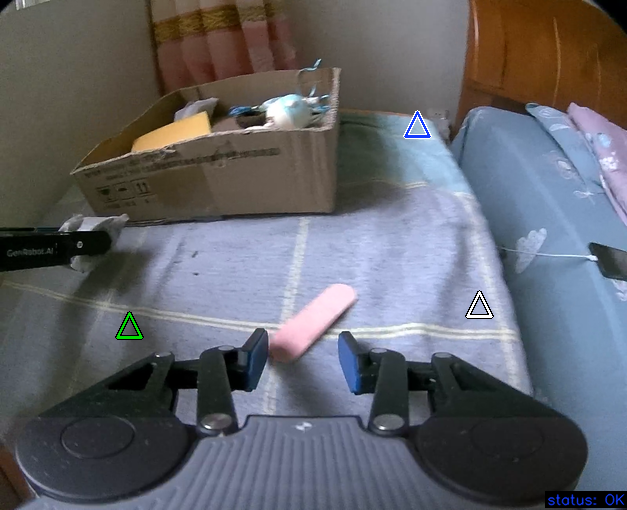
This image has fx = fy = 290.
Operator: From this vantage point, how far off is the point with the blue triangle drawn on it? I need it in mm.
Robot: roughly 359 millimetres
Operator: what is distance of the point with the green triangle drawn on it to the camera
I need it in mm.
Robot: roughly 186 millimetres
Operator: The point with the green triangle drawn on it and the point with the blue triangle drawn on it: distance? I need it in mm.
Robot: roughly 422 millimetres
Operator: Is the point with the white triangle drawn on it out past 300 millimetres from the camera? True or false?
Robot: false
